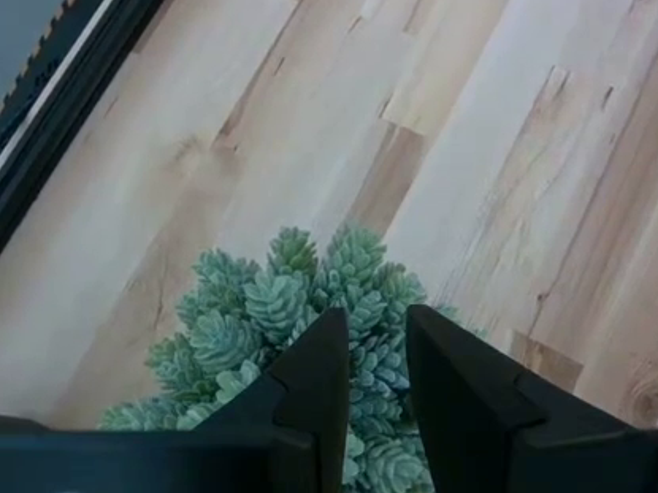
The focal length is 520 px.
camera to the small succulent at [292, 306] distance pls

17.9 centimeters

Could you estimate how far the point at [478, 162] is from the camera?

31.7 centimeters

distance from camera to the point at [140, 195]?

34.4 centimeters

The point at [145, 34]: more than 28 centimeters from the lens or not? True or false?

True

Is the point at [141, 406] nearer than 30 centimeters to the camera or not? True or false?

True

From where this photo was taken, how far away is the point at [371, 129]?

33.2 centimeters

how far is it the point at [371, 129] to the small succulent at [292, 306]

18.5 centimeters

